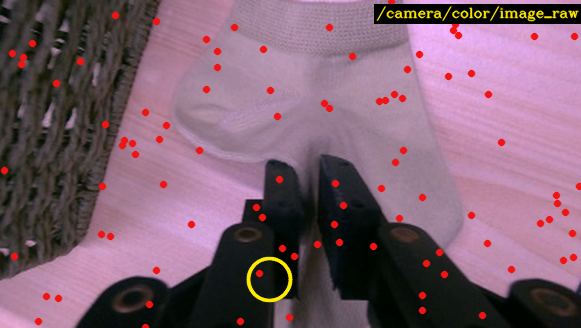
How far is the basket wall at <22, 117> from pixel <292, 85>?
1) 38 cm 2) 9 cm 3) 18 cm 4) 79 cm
2
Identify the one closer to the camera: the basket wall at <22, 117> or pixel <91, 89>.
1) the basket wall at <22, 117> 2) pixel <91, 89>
1
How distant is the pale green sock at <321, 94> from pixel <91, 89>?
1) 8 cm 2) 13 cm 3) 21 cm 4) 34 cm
1
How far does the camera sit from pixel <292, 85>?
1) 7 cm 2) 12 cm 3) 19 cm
2
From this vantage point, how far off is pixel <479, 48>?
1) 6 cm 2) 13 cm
2
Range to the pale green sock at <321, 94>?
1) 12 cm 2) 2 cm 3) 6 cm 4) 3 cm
1
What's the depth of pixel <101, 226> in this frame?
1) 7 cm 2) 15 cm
2
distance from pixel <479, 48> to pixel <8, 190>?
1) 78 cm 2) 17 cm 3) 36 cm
2
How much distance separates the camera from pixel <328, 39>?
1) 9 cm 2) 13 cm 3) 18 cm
2
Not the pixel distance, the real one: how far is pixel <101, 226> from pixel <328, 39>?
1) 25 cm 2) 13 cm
2
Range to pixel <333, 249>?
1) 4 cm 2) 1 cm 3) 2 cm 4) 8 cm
4
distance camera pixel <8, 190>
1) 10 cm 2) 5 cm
1
